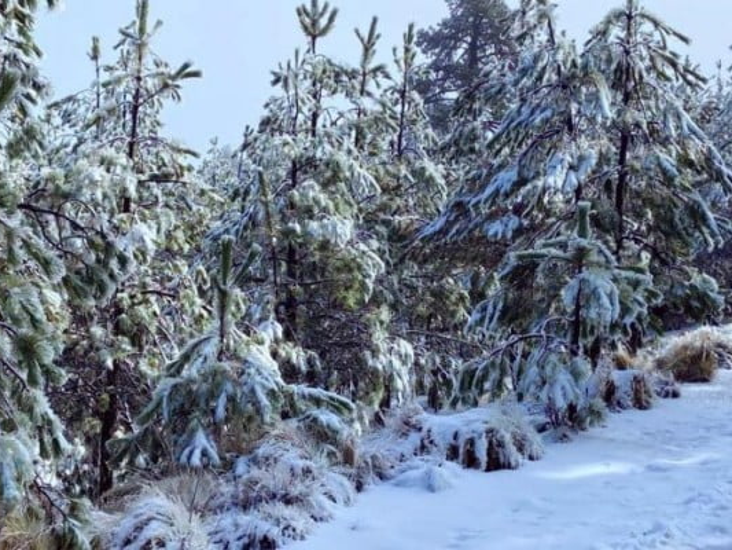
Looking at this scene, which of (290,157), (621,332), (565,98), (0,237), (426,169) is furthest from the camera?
(426,169)

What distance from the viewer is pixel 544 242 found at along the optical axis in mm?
7201

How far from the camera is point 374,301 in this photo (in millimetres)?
12797

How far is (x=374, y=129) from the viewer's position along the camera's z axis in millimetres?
12062

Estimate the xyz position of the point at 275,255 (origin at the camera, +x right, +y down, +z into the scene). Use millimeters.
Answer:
(-1303, -286, 10479)

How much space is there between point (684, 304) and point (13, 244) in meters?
7.59

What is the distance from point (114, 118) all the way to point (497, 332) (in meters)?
5.61

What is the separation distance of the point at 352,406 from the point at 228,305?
1311mm

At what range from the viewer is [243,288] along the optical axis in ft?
35.8

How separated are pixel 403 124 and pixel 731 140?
10.6 m

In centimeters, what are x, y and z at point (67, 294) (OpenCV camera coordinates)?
(-227, 15, 550)

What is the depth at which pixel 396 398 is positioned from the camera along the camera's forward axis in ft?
38.5

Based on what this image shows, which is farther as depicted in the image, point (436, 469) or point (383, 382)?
point (383, 382)

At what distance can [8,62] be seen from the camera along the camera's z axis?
618 centimetres

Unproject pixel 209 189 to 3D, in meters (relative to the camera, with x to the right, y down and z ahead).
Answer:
(-2.16, -1.18, 10.03)

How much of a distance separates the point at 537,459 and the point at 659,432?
1.48 metres

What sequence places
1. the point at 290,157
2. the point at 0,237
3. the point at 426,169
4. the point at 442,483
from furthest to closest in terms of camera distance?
the point at 426,169 → the point at 290,157 → the point at 442,483 → the point at 0,237

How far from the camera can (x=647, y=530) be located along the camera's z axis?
172 inches

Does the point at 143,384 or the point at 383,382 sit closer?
the point at 143,384

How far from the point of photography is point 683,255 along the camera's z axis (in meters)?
9.71

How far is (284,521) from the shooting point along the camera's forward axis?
4460 millimetres

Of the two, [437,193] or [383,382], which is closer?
[383,382]

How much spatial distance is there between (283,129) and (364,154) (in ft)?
7.38
